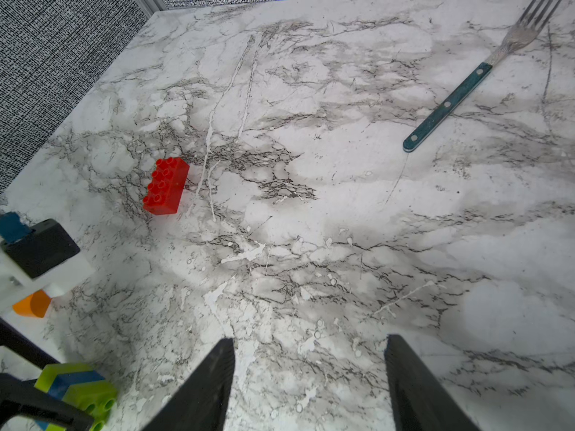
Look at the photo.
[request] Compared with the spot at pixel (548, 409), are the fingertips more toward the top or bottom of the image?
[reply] top
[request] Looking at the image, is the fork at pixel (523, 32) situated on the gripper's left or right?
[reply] right
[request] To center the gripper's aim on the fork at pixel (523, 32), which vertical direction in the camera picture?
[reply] up
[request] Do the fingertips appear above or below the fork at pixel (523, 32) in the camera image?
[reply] below
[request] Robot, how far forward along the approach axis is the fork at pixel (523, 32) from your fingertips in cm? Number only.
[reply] 25.3
